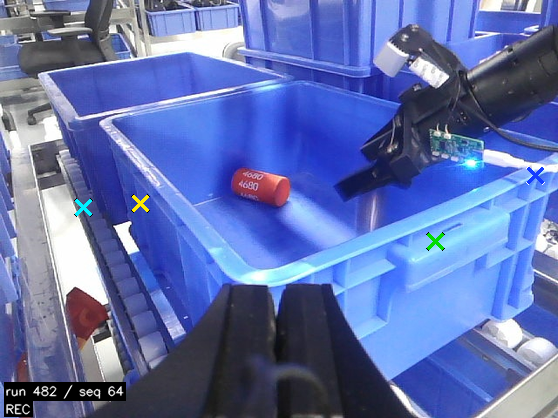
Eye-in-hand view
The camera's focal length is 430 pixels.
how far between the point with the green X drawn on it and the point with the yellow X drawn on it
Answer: About 11.6 inches.
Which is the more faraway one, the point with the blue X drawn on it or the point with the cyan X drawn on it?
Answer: The point with the cyan X drawn on it.
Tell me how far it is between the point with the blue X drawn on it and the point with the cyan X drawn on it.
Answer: About 23.0 inches.
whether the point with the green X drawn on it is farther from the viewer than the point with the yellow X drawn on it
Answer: No.
